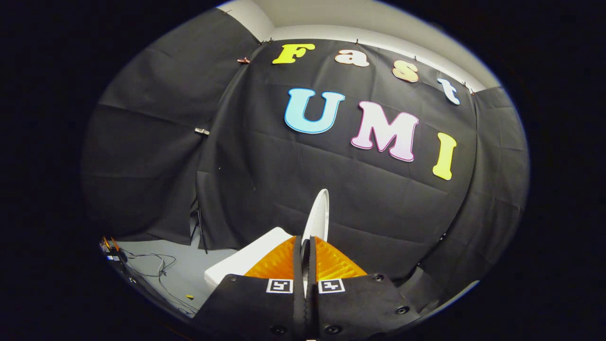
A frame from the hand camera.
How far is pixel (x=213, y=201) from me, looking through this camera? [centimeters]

100.7 cm

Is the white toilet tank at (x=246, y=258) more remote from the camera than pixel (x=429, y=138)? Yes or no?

no

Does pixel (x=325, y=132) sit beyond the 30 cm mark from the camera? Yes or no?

yes

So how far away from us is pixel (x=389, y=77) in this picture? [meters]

0.723 m

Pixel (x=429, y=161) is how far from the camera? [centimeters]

68.1 cm

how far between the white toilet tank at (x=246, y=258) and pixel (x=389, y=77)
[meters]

1.282 m

